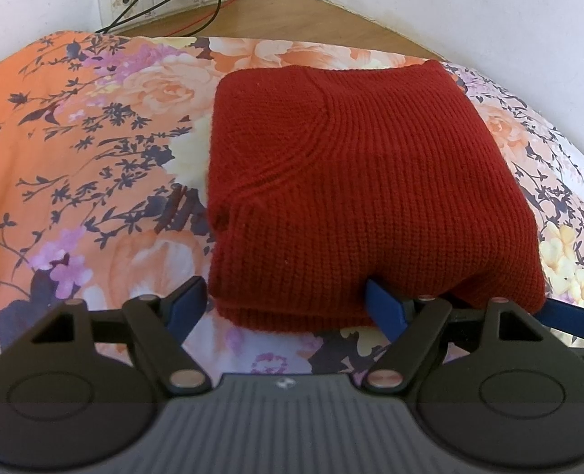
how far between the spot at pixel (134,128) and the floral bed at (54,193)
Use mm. About 99 mm.
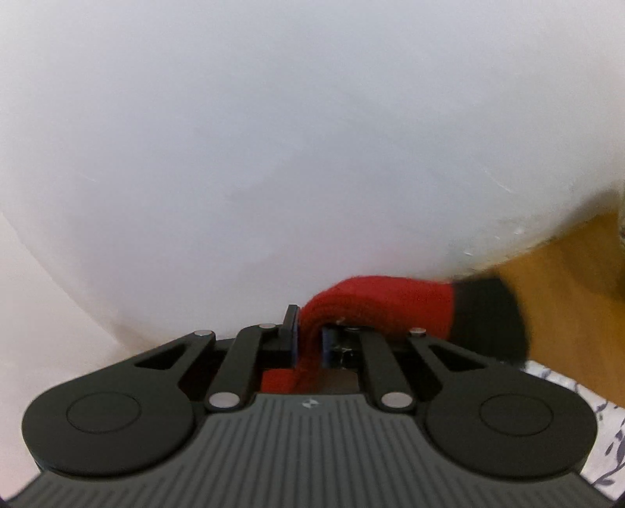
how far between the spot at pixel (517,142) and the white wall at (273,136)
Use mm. About 157 mm.
